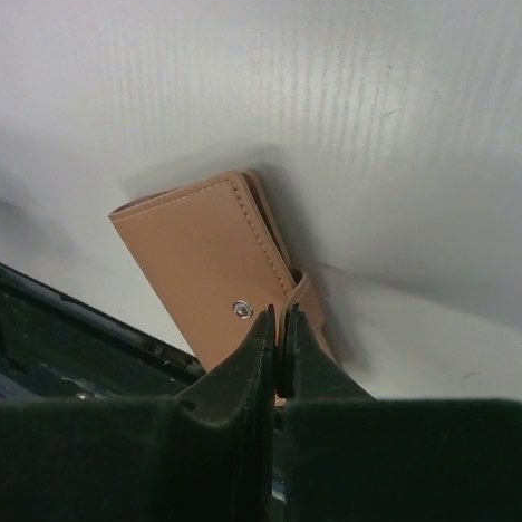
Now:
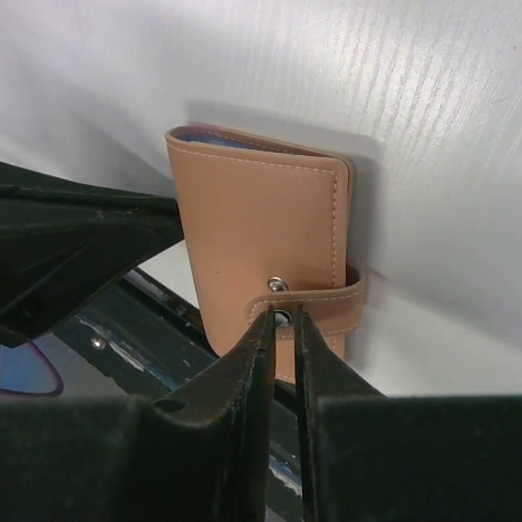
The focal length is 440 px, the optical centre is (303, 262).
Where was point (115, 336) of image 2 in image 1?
[99, 386]
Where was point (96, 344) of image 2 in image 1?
[82, 397]
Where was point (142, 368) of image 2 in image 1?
hidden
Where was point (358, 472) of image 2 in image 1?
on the gripper
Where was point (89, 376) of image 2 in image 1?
hidden
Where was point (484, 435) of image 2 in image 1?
on the gripper
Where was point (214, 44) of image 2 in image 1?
[138, 99]
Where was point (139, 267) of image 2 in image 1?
[109, 314]
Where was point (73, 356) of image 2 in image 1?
hidden
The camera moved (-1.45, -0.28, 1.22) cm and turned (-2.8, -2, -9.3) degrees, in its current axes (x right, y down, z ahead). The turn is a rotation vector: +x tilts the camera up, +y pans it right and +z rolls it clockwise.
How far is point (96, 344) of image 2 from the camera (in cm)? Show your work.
Same point in image 1: (82, 397)
Lens distortion: small
With the camera's turn undone = (82, 397) rotated by (2.8, 2, 9.3) degrees = (87, 337)
Parallax in x = 87 - 96 = -9 px, too small to triangulate
Estimated depth ≈ 34.1 cm
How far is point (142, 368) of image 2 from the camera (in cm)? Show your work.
Same point in image 1: hidden, so can't triangulate
Estimated depth ≈ 32.0 cm
